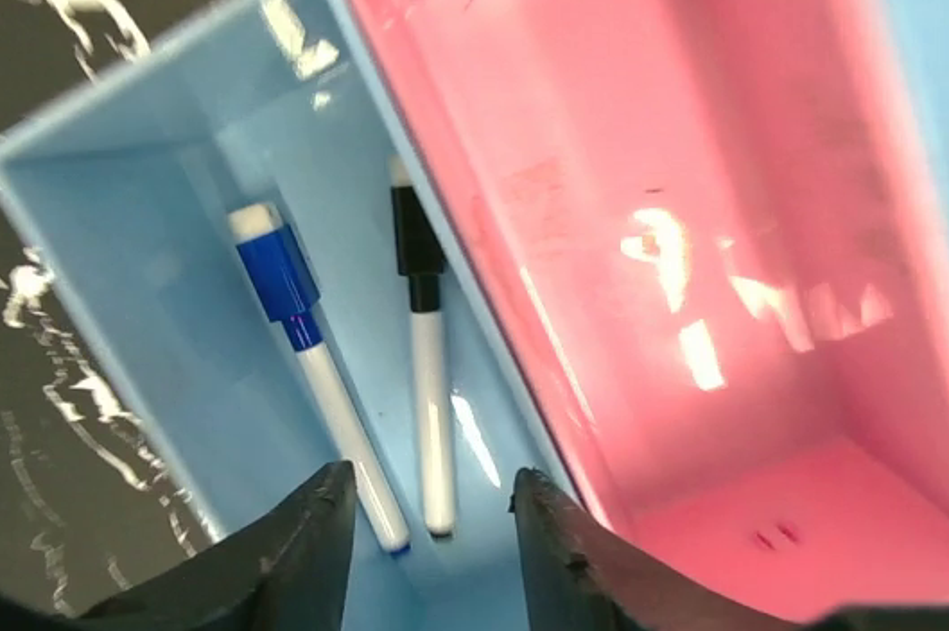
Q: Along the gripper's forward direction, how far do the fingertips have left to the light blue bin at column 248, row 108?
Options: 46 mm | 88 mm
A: 88 mm
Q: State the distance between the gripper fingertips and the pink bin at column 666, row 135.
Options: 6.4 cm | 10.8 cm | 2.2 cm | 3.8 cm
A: 10.8 cm
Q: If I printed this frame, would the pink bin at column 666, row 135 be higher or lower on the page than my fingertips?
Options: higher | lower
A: higher
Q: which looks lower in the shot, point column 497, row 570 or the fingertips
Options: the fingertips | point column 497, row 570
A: point column 497, row 570
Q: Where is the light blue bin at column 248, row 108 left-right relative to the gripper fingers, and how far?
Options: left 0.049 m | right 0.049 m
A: left 0.049 m
